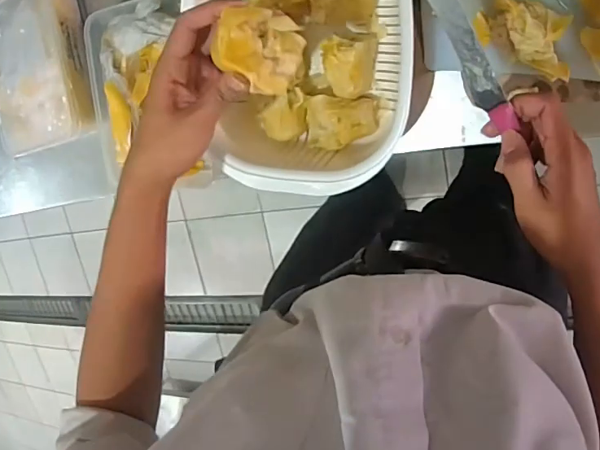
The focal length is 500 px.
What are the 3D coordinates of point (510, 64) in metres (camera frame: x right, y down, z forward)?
(0.223, -0.168, 0.472)

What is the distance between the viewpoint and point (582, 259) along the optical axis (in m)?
0.336

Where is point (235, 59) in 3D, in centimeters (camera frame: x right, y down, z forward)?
(-4.3, -11.7, 33.8)

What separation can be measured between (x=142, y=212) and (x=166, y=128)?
0.241 ft

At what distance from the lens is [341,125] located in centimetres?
50.6

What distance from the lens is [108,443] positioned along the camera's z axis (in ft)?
1.050

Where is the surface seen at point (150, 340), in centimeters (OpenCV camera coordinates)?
(-13.2, 10.2, 42.1)

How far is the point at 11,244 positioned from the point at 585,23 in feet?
7.596

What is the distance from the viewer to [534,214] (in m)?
0.347

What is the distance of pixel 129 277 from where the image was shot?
39.8 centimetres

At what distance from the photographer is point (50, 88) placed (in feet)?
1.939

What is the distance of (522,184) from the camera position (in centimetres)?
34.5

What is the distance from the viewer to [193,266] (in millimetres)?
1727

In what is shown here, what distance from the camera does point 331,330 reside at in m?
0.300
